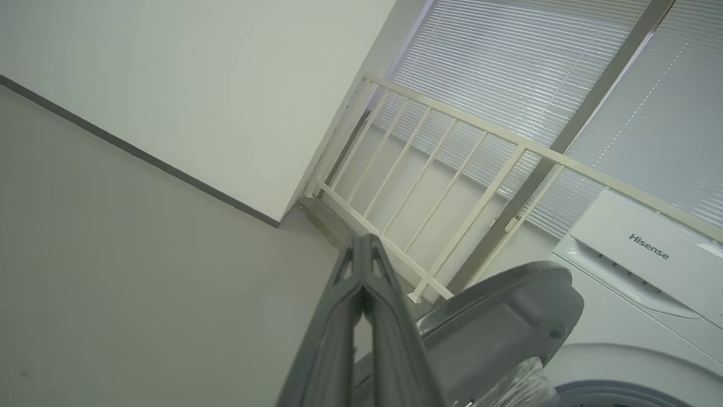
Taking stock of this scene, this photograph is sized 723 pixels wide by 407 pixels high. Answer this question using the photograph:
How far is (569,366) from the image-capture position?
434 mm

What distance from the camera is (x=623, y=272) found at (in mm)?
409

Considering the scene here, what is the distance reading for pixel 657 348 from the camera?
1.206ft

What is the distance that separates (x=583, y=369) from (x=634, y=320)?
113 mm

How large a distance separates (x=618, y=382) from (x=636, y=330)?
0.089m

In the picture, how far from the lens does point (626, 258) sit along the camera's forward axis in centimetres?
40.5

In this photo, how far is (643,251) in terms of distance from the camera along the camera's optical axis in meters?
0.397

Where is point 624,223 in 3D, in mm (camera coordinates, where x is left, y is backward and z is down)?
(-414, -416, 44)

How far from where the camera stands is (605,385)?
0.405m

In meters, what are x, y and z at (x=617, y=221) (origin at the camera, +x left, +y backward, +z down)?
(-0.407, -0.422, 0.041)

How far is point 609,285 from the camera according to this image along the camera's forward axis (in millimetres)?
414

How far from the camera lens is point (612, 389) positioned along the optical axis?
15.70 inches

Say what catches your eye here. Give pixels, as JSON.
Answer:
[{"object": "white railing", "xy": [452, 187]}]
